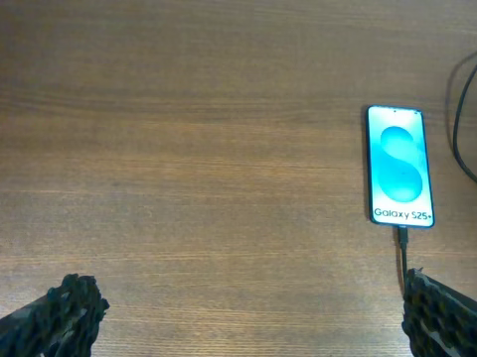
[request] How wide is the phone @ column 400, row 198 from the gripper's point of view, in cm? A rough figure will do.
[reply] 7
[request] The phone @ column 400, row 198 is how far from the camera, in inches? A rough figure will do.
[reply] 15
